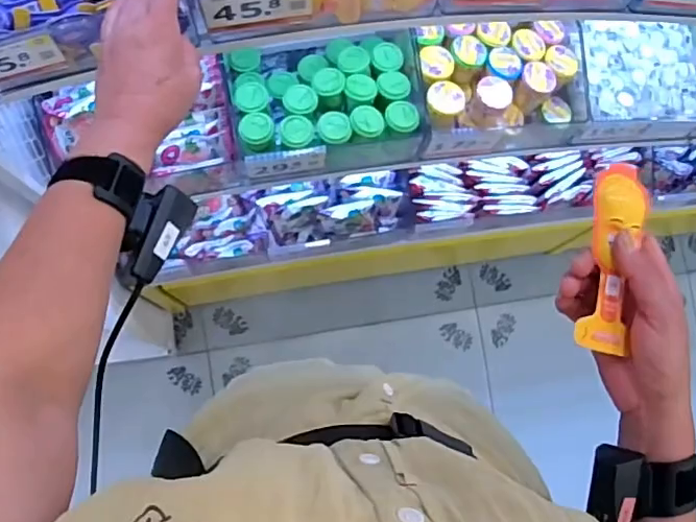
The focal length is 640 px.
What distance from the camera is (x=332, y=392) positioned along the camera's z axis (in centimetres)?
40.5

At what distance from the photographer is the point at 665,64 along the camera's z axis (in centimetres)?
79.2

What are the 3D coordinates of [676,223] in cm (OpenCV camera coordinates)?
(88.0, -12.4, 154.7)

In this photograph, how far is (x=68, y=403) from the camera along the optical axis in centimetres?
30.8

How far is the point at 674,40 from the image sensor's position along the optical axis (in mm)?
799

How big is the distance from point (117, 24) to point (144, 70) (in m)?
0.053

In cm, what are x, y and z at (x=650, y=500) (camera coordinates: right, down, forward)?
(20.3, 14.2, 36.2)

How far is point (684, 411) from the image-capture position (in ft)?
1.201

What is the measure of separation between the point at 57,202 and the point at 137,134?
2.96 inches

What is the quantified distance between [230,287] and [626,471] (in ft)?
3.654

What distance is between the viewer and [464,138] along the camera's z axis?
0.766m

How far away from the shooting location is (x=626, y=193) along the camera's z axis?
1.324 ft

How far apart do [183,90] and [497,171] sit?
0.653 m

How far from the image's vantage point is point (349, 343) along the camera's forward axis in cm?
148.2

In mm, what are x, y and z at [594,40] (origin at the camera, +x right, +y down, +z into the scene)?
(341, -297, 784)

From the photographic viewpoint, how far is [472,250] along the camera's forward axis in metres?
1.479
